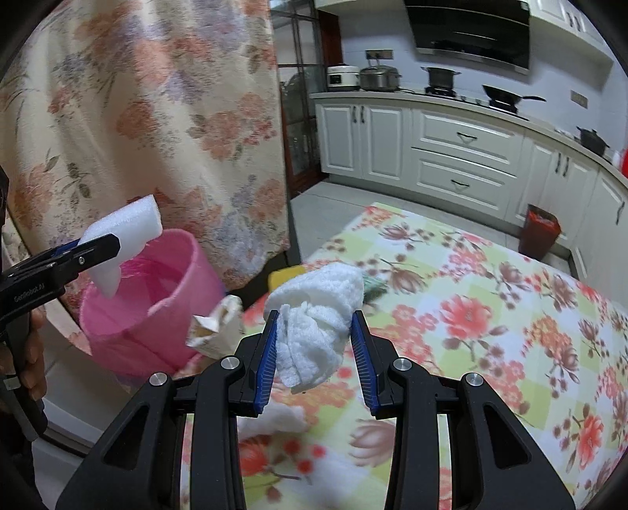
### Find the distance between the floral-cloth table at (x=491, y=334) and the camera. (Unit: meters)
The floral-cloth table at (x=491, y=334) sits about 0.235 metres away.

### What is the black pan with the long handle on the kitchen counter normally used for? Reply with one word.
Cooking

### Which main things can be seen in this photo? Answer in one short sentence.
A black gripper, a crumpled white item, a floral tablecloth, a pink bin, a floral curtain, white cabinets and cookware are in view.

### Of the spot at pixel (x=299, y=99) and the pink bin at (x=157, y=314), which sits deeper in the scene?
The spot at pixel (x=299, y=99), by depth.

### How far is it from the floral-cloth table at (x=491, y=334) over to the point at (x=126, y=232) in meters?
I'd say 0.400 metres.

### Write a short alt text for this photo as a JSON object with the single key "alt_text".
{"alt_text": "A black gripper holding a white crumpled item above a floral tablecloth, with a kitchen in the background"}

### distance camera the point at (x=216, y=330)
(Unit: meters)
Somewhere near 0.227 metres.

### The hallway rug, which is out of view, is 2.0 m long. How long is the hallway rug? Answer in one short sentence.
The hallway rug is 2.0 m long.

